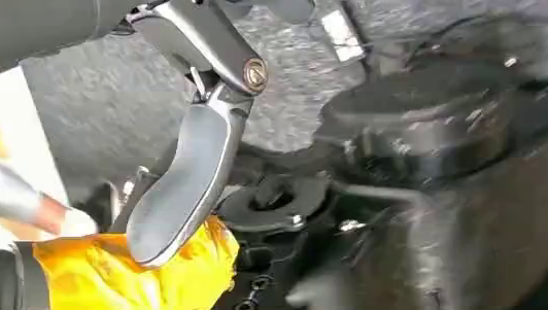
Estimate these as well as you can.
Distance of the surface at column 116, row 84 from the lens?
1091 millimeters
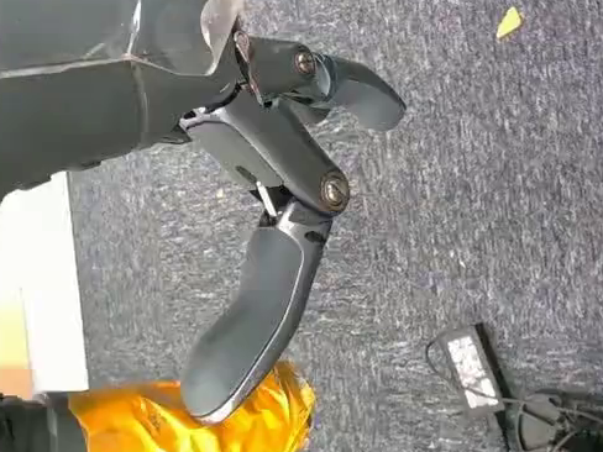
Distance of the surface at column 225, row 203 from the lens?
953 millimeters
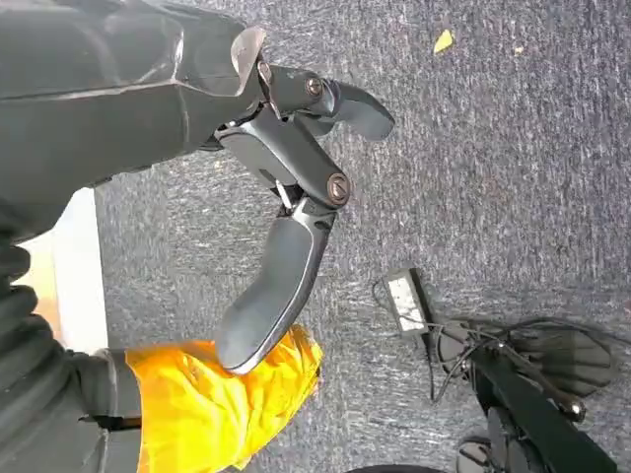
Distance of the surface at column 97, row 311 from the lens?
1277 millimeters
